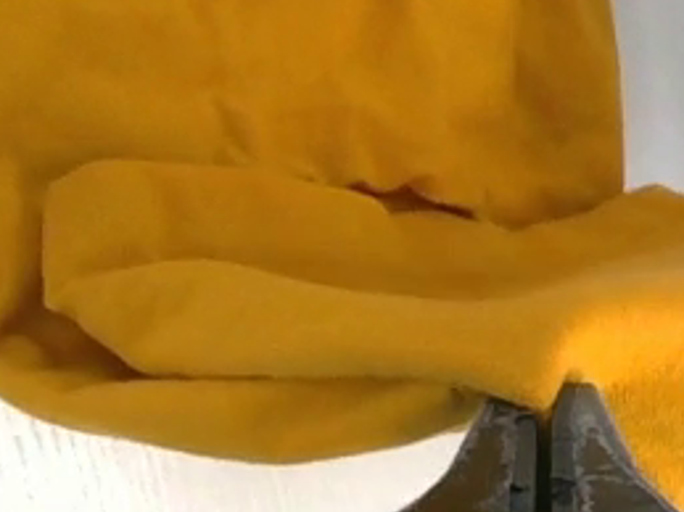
the surface at [497, 500] camera depth (centimeters) ... 9.9
the surface at [423, 481] observed depth (centimeters) ... 33.3
the surface at [215, 80] observed depth (centimeters) ... 28.3
the surface at [656, 336] distance to camera (centimeters) ... 15.3
which nearer the surface at [606, 294] vs the surface at [88, 275] ... surface at [606, 294]
distance the surface at [656, 336] to the surface at [606, 294] (centimeters) ... 1.0
3D dist the surface at [497, 500] to the surface at [423, 481] (centimeters) ... 23.8
